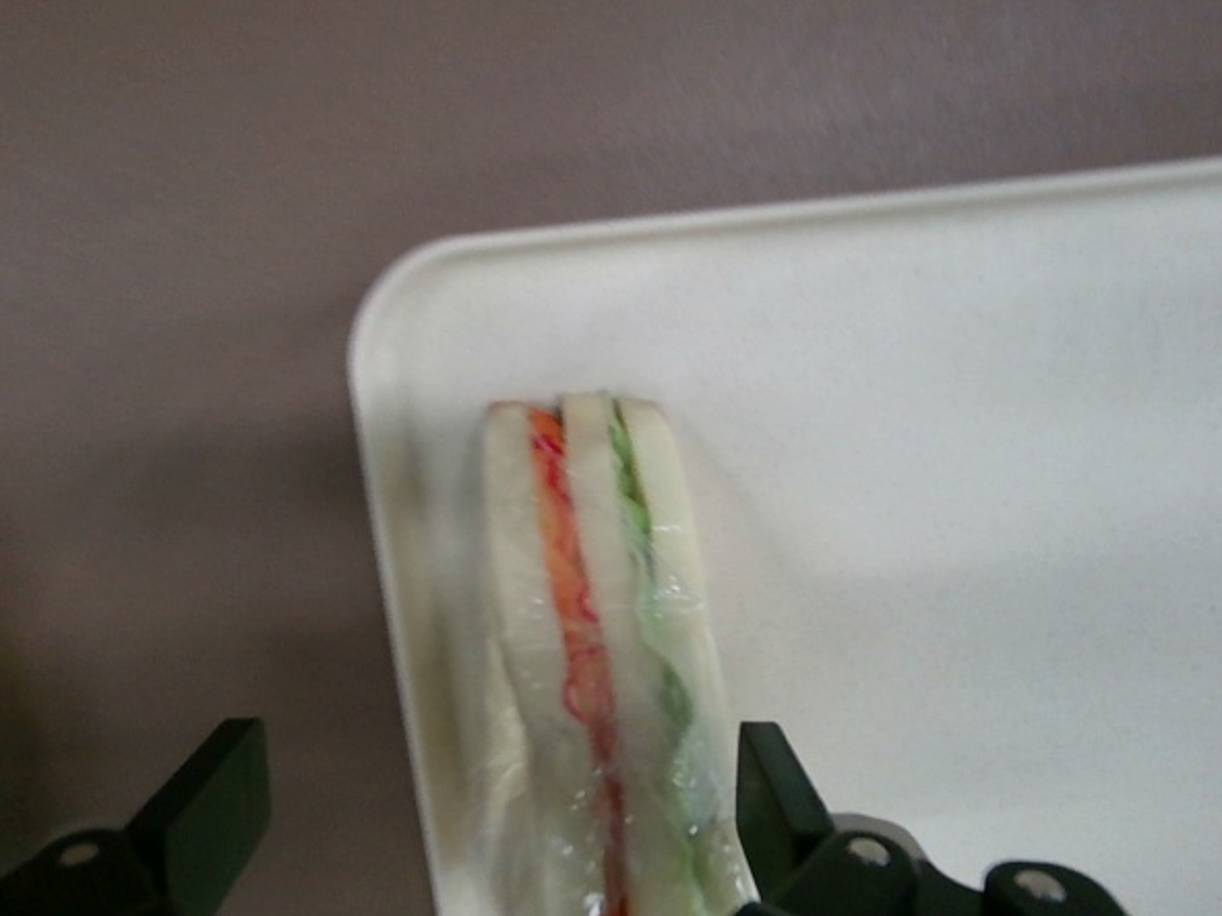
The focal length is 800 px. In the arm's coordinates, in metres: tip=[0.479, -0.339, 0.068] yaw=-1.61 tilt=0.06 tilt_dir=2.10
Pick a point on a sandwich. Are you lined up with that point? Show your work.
Sandwich: at (594, 652)
Spot straight below the gripper: (514, 708)
Error right in the image ~ 0.017 m
Error up in the image ~ 0.012 m
Image right, in the arm's axes = (cos(yaw), sin(yaw)) = (cos(-1.61), sin(-1.61)) = (-0.039, -0.999)
Image up, in the arm's axes = (-sin(yaw), cos(yaw)) = (0.999, -0.039)
Move = error right * image right + error up * image up = 0.017 * (-0.039, -0.999) + 0.012 * (0.999, -0.039) = (0.011, -0.017) m
New position = tip + move = (0.479, -0.339) + (0.011, -0.017) = (0.490, -0.356) m
Length of the move = sqrt(0.011**2 + (-0.017)**2) = 0.02025 m
Lined up (within 0.02 m)? 0.02025 >= 0.02, so no
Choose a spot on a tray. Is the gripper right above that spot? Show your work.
Tray: at (976, 489)
Spot straight below the gripper: (514, 708)
Error right in the image ~ 0.120 m
Error up in the image ~ 0.037 m
Image right, in the arm's axes = (cos(yaw), sin(yaw)) = (cos(-1.61), sin(-1.61)) = (-0.039, -0.999)
Image up, in the arm's axes = (-sin(yaw), cos(yaw)) = (0.999, -0.039)
Move = error right * image right + error up * image up = 0.120 * (-0.039, -0.999) + 0.037 * (0.999, -0.039) = (0.032, -0.121) m
New position = tip + move = (0.479, -0.339) + (0.032, -0.121) = (0.511, -0.460) m
Length of the move = sqrt(0.032**2 + (-0.121)**2) = 0.125 m
Lined up (within 0.02 m)? 0.125 >= 0.02, so no
